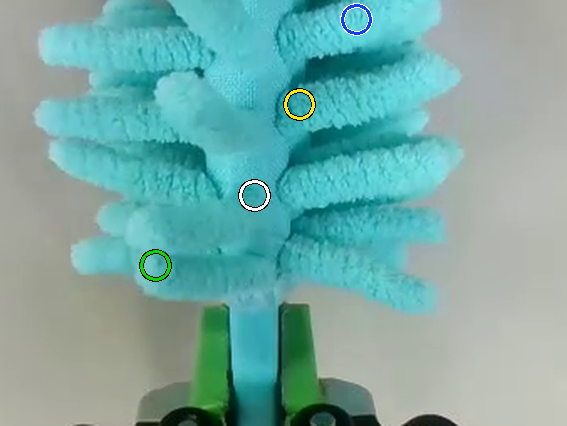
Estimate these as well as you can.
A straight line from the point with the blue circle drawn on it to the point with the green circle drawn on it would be 63 mm long.
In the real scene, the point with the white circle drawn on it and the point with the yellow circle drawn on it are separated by 20 mm, point to point.
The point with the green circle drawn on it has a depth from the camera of 120 mm.
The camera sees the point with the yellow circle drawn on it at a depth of 117 mm.
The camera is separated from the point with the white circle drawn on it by 118 mm.
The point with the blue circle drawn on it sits 112 mm from the camera.
